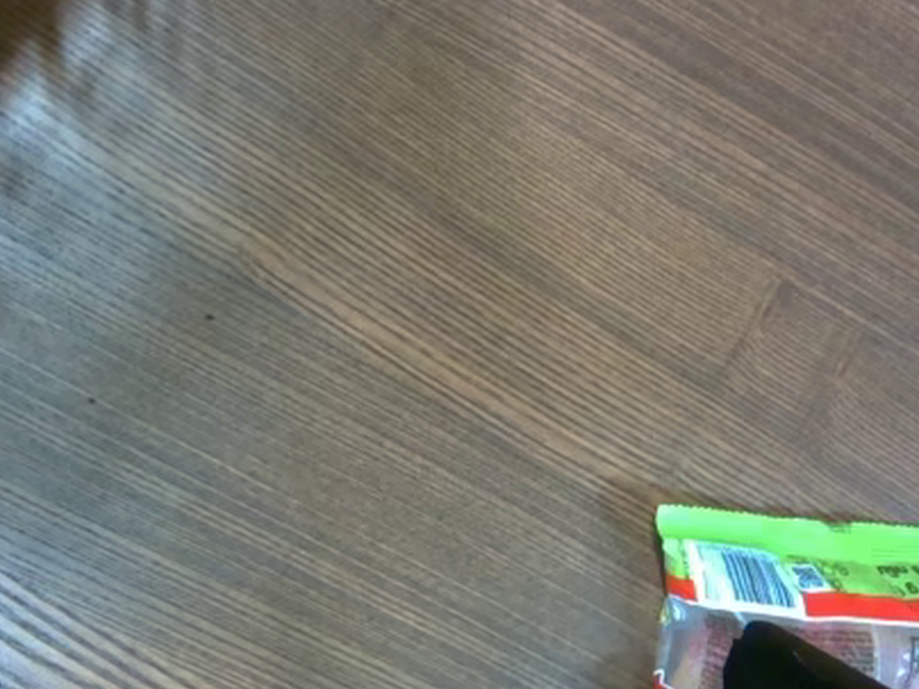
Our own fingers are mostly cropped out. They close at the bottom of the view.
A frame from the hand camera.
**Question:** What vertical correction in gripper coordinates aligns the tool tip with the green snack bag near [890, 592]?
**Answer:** down by 4.1in

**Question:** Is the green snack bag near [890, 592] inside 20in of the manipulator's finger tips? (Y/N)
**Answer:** Y

